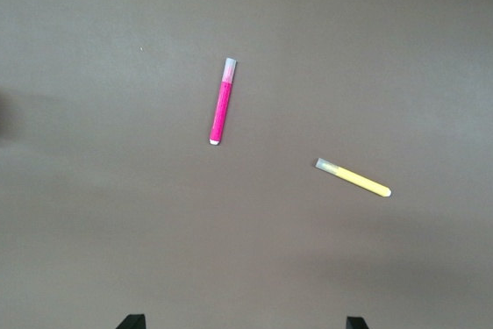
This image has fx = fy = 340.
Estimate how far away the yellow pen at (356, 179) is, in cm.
57.4
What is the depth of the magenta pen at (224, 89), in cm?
52.6
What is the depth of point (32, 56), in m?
0.528
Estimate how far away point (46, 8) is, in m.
0.513
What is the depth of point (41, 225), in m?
0.587
